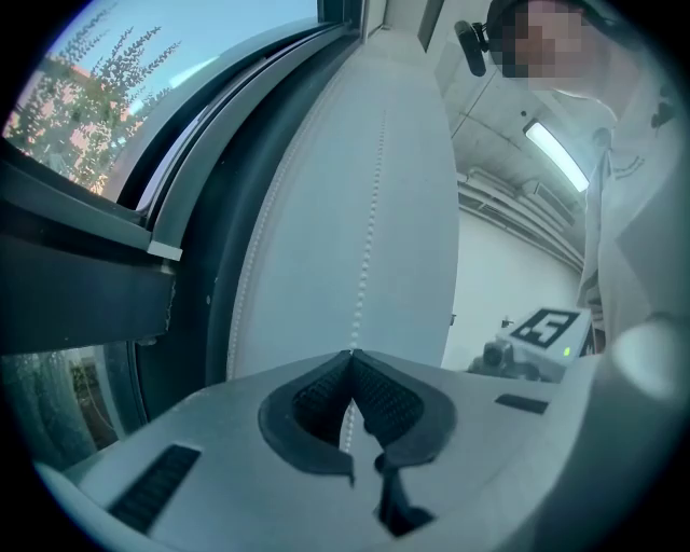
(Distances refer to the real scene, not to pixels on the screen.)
the spot at x=285, y=182–the spot at x=432, y=355 distance ... 25.2 cm.
depth to the spot at x=285, y=182 ... 16.7 cm.
farther-by the spot at x=259, y=224 vs the spot at x=214, y=283 ... 4.1 cm.
viewer distance to the spot at x=426, y=247 ... 16.4 cm.
more distant: the spot at x=466, y=268 or the spot at x=432, y=355 ... The spot at x=466, y=268.
est. distance the spot at x=426, y=247 to the spot at x=378, y=218 ... 6.0 cm.
the spot at x=378, y=218 distance to camera ... 16.8 cm.
